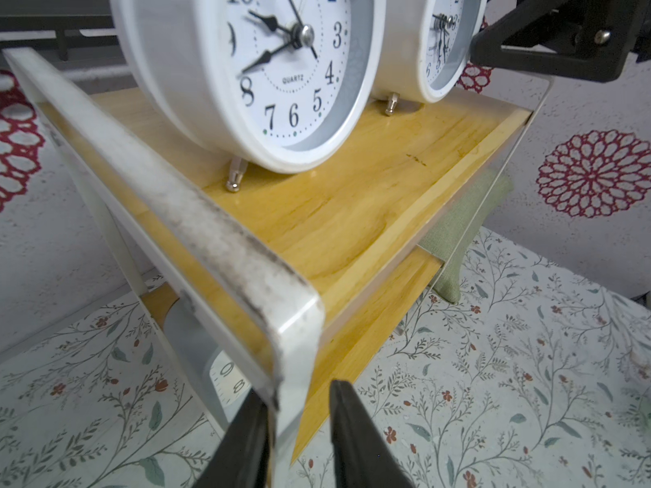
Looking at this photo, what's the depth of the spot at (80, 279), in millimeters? 408 mm.
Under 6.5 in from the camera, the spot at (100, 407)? No.
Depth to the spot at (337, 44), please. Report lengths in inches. 4.4 in.
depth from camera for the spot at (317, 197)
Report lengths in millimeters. 120 mm.
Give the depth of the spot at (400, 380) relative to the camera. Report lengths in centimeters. 40.9 cm.
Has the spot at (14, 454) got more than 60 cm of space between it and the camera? No.
